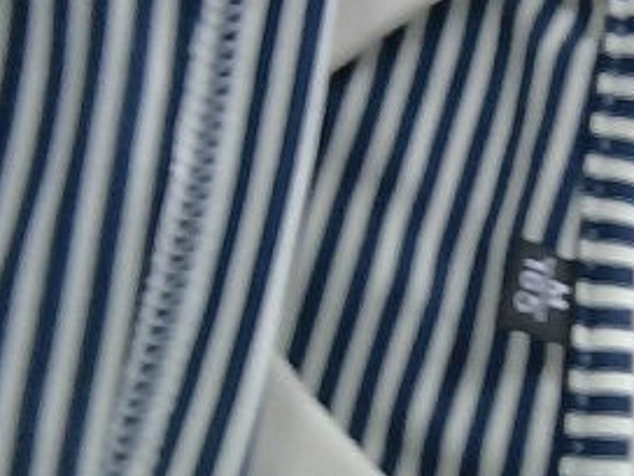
1. how far away is the point at <283, 353> from the point at <411, 141>
Answer in cm. Reply in plain English.
3.9 cm
2. What's the depth of the point at <283, 353> in this frame? Answer in cm. Reply in plain English.
Somewhere near 16.3 cm.
3. Compute the norm of the vector from the point at <537, 243> to the point at <33, 271>. Answer in cm. Reply in plain English.
Just about 7.4 cm.
4. From this vantage point, how far off is the point at <411, 141>? Answer in cm. Reply in plain English.
It's about 17.2 cm away.
